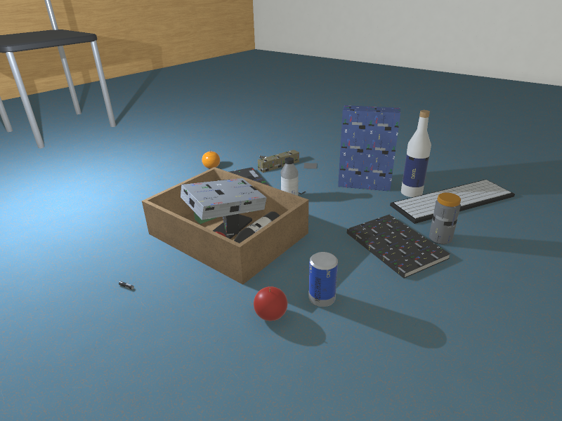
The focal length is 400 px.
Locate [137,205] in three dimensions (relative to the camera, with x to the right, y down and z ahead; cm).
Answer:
(-50.9, -1.9, 143.2)

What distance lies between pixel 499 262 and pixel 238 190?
763 millimetres

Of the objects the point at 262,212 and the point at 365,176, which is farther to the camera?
the point at 365,176

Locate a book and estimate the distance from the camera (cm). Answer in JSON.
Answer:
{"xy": [397, 245], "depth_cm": 116.4}

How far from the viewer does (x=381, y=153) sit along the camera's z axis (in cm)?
142.2

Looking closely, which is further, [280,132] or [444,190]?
[280,132]

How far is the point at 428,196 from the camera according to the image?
141.6 cm

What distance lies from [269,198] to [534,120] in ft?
5.539

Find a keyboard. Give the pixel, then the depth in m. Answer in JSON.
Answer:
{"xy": [468, 194], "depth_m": 1.419}

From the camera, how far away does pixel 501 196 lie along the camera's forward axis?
1.412 meters

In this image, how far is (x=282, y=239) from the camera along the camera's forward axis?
1.147 m

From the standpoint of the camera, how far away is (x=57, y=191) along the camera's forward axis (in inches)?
60.34

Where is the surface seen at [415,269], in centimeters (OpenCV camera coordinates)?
(35.9, 15.8, 107.8)

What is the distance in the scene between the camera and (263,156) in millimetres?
1754

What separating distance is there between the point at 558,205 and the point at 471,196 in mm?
286

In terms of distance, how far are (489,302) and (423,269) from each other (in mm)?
178

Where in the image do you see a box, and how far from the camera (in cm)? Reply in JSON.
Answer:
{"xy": [222, 198], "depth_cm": 114.4}

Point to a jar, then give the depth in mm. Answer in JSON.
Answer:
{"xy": [445, 218], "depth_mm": 1145}

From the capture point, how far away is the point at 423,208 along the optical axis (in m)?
1.345

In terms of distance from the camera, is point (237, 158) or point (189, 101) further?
point (189, 101)

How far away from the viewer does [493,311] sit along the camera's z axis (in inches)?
37.73
